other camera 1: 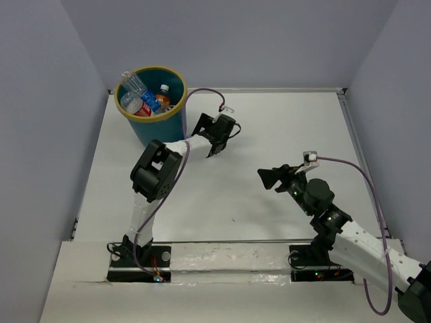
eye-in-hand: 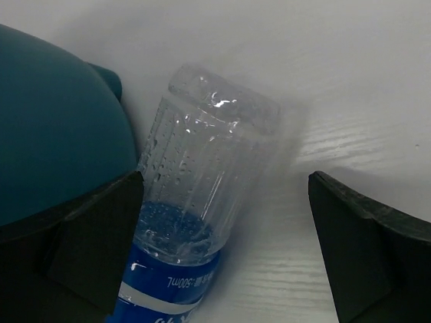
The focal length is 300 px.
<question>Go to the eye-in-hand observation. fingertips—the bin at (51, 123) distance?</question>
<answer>About 4.0 inches straight-line.</answer>
